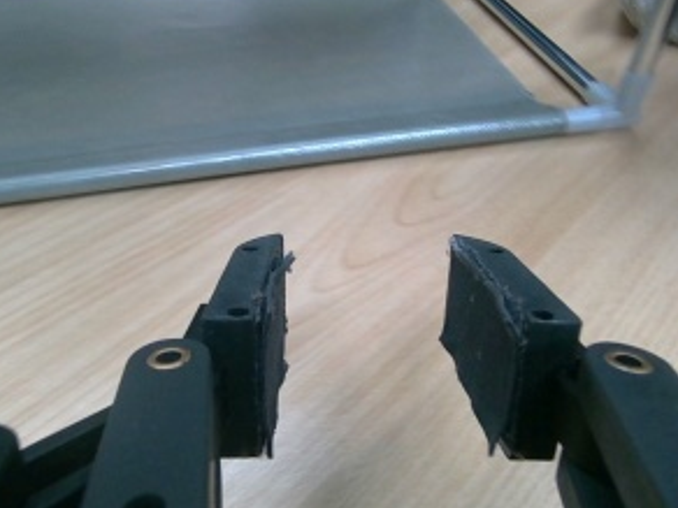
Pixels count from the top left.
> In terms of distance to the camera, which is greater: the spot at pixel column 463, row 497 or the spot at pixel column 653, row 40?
The spot at pixel column 653, row 40
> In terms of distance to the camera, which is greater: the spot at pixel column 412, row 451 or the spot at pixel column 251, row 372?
The spot at pixel column 412, row 451
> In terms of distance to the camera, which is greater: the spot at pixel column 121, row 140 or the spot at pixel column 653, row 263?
The spot at pixel column 121, row 140
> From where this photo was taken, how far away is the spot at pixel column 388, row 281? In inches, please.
Approximately 7.1 inches
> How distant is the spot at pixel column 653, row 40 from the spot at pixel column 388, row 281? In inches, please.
Approximately 7.1 inches
